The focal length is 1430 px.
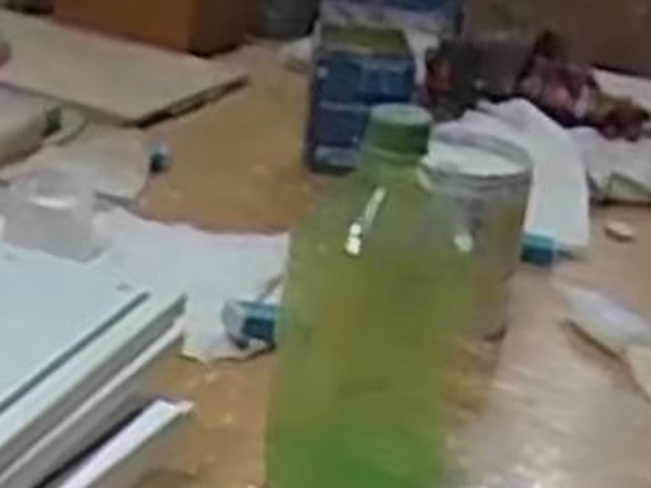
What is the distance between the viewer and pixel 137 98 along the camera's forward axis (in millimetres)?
1434

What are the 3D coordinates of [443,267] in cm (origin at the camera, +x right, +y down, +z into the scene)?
(5.8, 1.2, 71.1)

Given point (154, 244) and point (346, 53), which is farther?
point (346, 53)

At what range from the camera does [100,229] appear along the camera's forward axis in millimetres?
1012

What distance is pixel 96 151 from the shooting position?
1.16m

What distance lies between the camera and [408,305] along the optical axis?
70.8 cm

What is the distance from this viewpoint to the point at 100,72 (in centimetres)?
141.1

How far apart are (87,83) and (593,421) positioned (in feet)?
2.41

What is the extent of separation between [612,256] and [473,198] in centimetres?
25.8

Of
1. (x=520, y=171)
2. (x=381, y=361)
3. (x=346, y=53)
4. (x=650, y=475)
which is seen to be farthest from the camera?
(x=346, y=53)

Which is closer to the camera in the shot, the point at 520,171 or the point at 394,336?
the point at 394,336

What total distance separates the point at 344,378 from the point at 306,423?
0.04 meters

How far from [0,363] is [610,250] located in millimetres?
619

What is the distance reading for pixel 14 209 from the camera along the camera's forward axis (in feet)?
3.23

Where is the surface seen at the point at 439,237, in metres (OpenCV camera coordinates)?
(0.055, -0.003, 0.703)

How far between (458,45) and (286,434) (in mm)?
706

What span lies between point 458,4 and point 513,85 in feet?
0.96

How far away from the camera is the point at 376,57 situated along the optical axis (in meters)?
1.19

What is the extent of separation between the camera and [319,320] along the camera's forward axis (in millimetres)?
708

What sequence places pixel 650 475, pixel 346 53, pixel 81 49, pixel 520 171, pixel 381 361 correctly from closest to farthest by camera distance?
1. pixel 381 361
2. pixel 650 475
3. pixel 520 171
4. pixel 346 53
5. pixel 81 49

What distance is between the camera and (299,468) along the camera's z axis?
0.73 meters

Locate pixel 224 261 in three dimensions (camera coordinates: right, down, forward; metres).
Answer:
(-0.070, 0.012, 0.984)

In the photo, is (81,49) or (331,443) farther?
(81,49)
